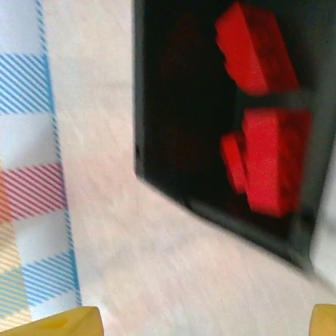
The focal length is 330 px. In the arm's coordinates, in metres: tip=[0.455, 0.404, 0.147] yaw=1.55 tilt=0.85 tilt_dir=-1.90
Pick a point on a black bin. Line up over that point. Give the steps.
Black bin: pixel (175, 99)
Going straight down, the gripper lands at: (298, 269)
Gap right in the image: about -0.098 m
Gap up in the image: about 0.070 m
Image right, in the arm's axes = (cos(yaw), sin(yaw)) = (cos(1.55), sin(1.55)) = (0.021, 1.000)
Image up, in the arm's axes = (-sin(yaw), cos(yaw)) = (-1.000, 0.021)
Move = gap right * image right + gap up * image up = -0.098 * (0.021, 1.000) + 0.070 * (-1.000, 0.021) = (-0.072, -0.097) m
Target = tip + move = (0.455, 0.404) + (-0.072, -0.097) = (0.383, 0.307) m
Length of the move = sqrt((-0.072)^2 + (-0.097)^2) = 0.121 m
Lined up already (within 0.02 m)? 0.121 >= 0.02, so no
